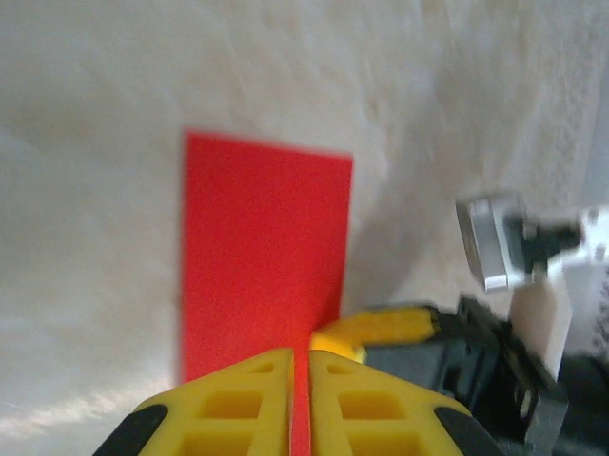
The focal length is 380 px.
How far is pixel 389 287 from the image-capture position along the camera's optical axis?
0.24 meters

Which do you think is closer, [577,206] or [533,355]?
[533,355]

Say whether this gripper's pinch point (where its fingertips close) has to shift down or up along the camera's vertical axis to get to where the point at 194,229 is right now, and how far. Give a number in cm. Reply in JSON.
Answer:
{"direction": "up", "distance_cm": 3.5}

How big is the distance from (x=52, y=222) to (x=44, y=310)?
0.091ft

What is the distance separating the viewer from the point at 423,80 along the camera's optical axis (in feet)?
0.77

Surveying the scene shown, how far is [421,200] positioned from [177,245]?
0.17m

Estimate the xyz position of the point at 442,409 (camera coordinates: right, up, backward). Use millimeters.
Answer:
(24, -30, -63)

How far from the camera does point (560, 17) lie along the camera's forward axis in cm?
38.8

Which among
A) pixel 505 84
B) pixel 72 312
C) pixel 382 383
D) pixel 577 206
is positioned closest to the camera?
pixel 382 383

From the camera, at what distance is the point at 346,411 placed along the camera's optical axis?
68 millimetres

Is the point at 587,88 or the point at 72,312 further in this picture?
the point at 587,88

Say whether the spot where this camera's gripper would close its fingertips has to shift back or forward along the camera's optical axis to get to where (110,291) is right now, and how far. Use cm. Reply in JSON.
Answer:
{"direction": "forward", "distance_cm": 3.4}

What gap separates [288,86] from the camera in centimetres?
16.6

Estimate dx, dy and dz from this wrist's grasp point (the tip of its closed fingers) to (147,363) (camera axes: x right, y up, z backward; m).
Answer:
(-0.058, -0.016, -0.048)

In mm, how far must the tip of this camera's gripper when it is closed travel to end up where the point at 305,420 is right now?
134

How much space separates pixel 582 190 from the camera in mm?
563

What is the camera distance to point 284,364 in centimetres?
8.0

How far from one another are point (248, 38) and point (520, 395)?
0.18 meters

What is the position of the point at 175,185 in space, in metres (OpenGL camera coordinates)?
(-0.045, 0.017, -0.138)

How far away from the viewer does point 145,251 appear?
134 mm

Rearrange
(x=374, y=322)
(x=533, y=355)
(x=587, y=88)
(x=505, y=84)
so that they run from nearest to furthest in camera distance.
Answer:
(x=533, y=355), (x=374, y=322), (x=505, y=84), (x=587, y=88)

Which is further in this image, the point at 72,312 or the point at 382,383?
the point at 72,312

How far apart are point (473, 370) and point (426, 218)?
122 mm

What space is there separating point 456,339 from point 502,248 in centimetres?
4.5

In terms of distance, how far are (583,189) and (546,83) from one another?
0.26m

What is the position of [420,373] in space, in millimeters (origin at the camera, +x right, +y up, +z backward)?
(55, -64, -167)

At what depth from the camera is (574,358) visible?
174mm
